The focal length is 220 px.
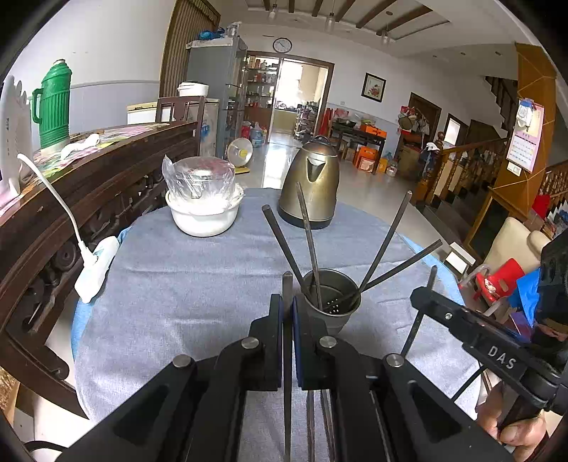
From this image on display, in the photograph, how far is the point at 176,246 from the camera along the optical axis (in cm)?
42.5

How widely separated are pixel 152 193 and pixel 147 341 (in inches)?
19.17

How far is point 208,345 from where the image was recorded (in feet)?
0.900

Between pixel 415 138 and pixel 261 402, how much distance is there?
536.1 cm

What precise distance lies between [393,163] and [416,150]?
70.8 cm

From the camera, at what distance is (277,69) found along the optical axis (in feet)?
10.674

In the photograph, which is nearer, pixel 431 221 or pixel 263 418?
pixel 263 418

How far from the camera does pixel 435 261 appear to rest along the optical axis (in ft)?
1.723

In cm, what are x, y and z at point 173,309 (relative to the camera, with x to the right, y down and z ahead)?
(-17.5, 10.2, 30.9)

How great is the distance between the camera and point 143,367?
0.218 metres

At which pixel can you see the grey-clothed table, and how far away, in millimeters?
[170, 284], 345 millimeters

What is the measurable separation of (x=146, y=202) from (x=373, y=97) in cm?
466.9

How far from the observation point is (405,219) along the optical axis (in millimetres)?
2311

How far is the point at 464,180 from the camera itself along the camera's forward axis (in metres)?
2.327

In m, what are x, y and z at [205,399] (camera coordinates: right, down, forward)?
(-0.023, 0.046, 0.050)

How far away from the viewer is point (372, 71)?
10.147 feet

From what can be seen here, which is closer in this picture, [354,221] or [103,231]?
[103,231]

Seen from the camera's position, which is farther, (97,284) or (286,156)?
(286,156)

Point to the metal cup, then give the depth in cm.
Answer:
(331, 298), 29.6 cm
